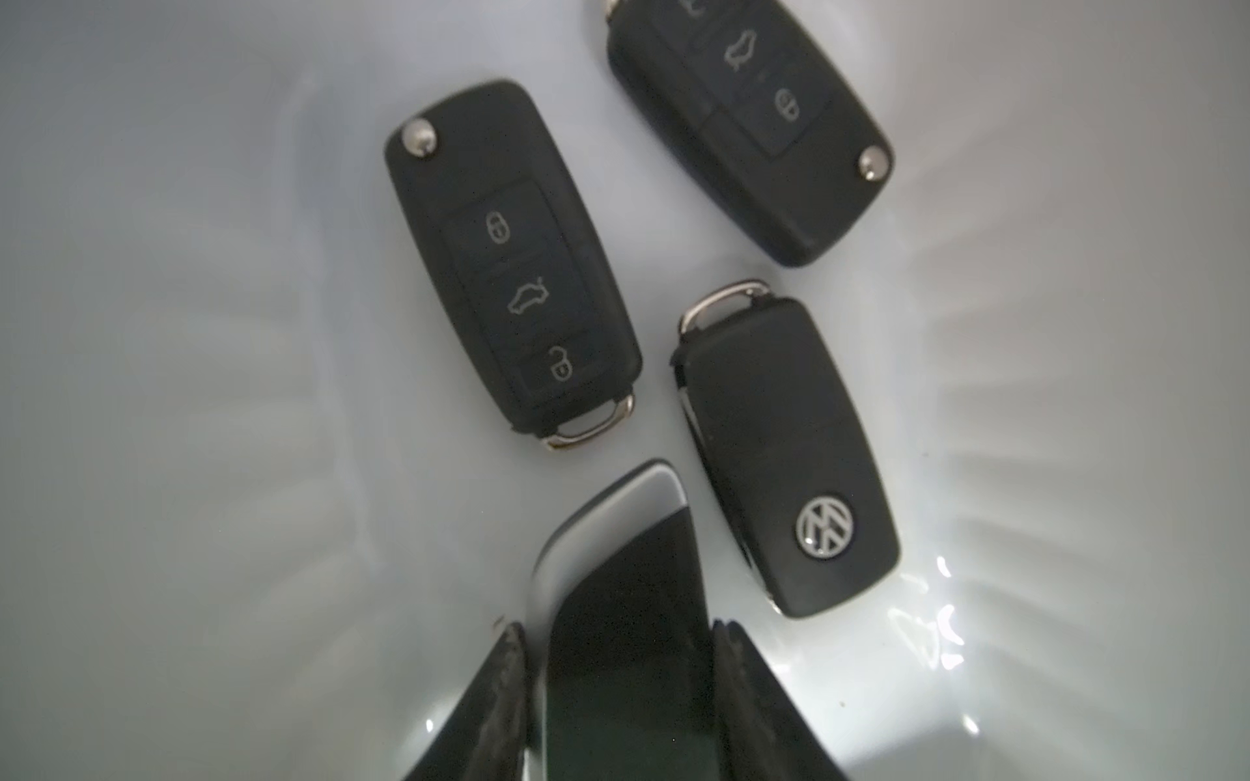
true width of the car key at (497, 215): 3.3 cm
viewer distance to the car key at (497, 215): 8.4 cm
